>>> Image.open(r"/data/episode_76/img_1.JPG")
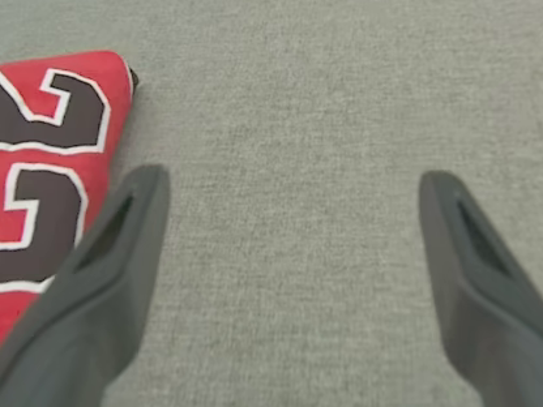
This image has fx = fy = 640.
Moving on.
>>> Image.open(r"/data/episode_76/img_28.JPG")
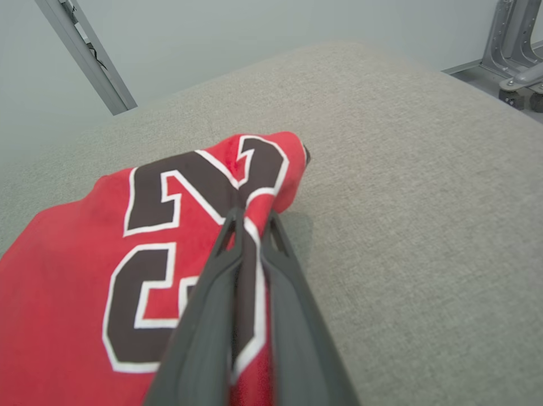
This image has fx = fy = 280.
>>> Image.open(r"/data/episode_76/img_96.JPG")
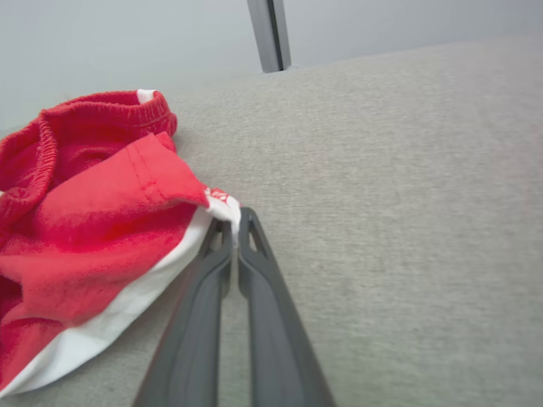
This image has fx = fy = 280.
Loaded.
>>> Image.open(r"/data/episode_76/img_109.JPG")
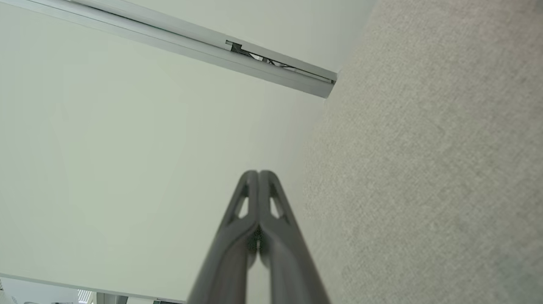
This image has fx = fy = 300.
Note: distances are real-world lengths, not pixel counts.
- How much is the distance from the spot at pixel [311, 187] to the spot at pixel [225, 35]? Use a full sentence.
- Measured in 3D, the distance from the spot at pixel [311, 187] to the spot at pixel [225, 35] is 16.5 inches.
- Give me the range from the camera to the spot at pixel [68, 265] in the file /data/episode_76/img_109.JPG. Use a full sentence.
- The distance between the lens and the spot at pixel [68, 265] in the file /data/episode_76/img_109.JPG is 38.5 inches.
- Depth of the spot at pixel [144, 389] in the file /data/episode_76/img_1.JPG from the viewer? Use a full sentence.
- The picture puts the spot at pixel [144, 389] in the file /data/episode_76/img_1.JPG at a depth of 6.6 inches.
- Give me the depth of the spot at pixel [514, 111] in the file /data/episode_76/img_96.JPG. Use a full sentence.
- From the lens, the spot at pixel [514, 111] in the file /data/episode_76/img_96.JPG is about 7.6 inches away.
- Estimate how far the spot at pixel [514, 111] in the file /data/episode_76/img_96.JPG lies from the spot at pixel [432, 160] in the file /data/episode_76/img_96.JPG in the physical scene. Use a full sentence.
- The spot at pixel [514, 111] in the file /data/episode_76/img_96.JPG lies at a distance from the spot at pixel [432, 160] in the file /data/episode_76/img_96.JPG of about 2.9 inches.
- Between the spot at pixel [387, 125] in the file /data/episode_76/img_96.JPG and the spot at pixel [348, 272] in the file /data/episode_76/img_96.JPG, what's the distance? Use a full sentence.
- The estimated distance from the spot at pixel [348, 272] in the file /data/episode_76/img_96.JPG to the spot at pixel [387, 125] in the file /data/episode_76/img_96.JPG is 4.7 inches.
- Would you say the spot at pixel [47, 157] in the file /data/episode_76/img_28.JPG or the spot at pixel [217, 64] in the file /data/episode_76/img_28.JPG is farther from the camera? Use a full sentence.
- Between the spot at pixel [217, 64] in the file /data/episode_76/img_28.JPG and the spot at pixel [47, 157] in the file /data/episode_76/img_28.JPG, the one that lies farther from the camera is the spot at pixel [217, 64] in the file /data/episode_76/img_28.JPG.
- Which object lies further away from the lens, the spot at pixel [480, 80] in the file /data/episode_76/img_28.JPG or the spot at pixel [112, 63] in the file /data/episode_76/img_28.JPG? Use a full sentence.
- Seen from the camera, of the spot at pixel [480, 80] in the file /data/episode_76/img_28.JPG and the spot at pixel [112, 63] in the file /data/episode_76/img_28.JPG the further one is the spot at pixel [480, 80] in the file /data/episode_76/img_28.JPG.
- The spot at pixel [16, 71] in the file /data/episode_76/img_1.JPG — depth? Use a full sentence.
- The spot at pixel [16, 71] in the file /data/episode_76/img_1.JPG sits 8.6 inches from the camera.
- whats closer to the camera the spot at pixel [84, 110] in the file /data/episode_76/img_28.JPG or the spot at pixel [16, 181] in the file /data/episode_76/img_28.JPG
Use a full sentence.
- Measured from the camera, the closer of the spot at pixel [84, 110] in the file /data/episode_76/img_28.JPG and the spot at pixel [16, 181] in the file /data/episode_76/img_28.JPG is the spot at pixel [16, 181] in the file /data/episode_76/img_28.JPG.
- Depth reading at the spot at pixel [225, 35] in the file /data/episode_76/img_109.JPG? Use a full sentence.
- The distance from the camera to the spot at pixel [225, 35] in the file /data/episode_76/img_109.JPG comes out to 24.8 inches.
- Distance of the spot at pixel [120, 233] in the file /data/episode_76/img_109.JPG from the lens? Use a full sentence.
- From the lens, the spot at pixel [120, 233] in the file /data/episode_76/img_109.JPG is about 36.0 inches away.
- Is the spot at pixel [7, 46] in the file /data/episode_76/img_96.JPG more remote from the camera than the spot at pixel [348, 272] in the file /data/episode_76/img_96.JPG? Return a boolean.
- True
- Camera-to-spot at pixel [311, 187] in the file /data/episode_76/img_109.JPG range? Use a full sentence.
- The camera sees the spot at pixel [311, 187] in the file /data/episode_76/img_109.JPG at a depth of 14.0 inches.
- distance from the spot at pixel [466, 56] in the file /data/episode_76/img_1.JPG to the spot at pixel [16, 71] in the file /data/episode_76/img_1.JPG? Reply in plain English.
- Straight-line distance, the spot at pixel [466, 56] in the file /data/episode_76/img_1.JPG to the spot at pixel [16, 71] in the file /data/episode_76/img_1.JPG: 6.4 inches.
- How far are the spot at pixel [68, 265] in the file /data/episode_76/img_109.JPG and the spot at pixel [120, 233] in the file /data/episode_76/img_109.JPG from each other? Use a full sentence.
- Measured point to point, the spot at pixel [68, 265] in the file /data/episode_76/img_109.JPG and the spot at pixel [120, 233] in the file /data/episode_76/img_109.JPG are 10.4 inches apart.
